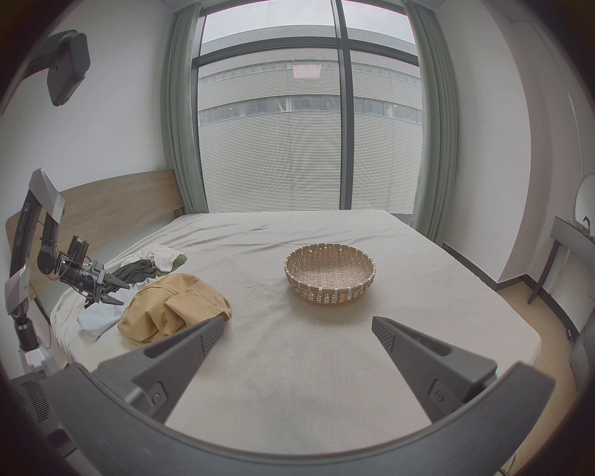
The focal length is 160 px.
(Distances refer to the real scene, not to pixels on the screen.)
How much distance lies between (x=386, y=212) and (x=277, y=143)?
114.1 cm

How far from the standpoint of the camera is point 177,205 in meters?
1.32

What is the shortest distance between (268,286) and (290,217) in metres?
0.75

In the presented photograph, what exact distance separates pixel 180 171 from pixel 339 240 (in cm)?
151.4

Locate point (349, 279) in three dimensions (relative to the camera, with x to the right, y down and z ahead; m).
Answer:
(0.171, 0.135, 0.502)

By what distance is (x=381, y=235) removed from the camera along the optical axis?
2.762 ft

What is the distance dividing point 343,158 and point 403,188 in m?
0.64

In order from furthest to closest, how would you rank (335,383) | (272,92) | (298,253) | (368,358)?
(272,92) → (298,253) → (368,358) → (335,383)

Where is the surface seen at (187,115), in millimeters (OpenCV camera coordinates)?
(-978, -1087, 1028)

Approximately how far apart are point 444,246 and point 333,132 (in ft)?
5.09

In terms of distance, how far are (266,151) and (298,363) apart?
4.942 ft

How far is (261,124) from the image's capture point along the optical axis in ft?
4.06

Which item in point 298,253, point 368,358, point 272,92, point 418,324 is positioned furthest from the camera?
point 272,92

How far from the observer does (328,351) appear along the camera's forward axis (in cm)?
29.1

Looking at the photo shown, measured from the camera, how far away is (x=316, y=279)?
52.8 cm

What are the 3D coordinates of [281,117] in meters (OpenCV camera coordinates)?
(-0.139, -1.060, 1.214)

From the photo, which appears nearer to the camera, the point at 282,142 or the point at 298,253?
the point at 298,253

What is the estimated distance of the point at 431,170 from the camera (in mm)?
1094

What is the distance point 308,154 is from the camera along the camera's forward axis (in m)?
1.34

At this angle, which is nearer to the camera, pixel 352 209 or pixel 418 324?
pixel 418 324

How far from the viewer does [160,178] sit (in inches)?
43.22

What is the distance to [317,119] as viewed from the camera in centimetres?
121.5

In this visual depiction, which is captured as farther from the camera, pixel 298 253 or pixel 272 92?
pixel 272 92
